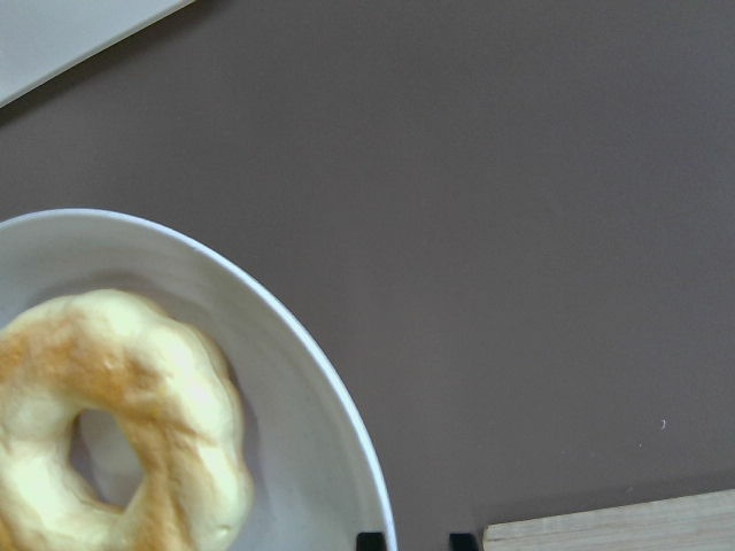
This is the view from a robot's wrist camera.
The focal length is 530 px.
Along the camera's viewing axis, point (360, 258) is thirty-three centimetres out.
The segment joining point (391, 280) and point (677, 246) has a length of sixteen centimetres.
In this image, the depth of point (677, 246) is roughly twenty-seven centimetres.
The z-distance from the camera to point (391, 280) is thirty-two centimetres.
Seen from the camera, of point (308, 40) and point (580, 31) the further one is point (308, 40).
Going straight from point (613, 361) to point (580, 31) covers eighteen centimetres.
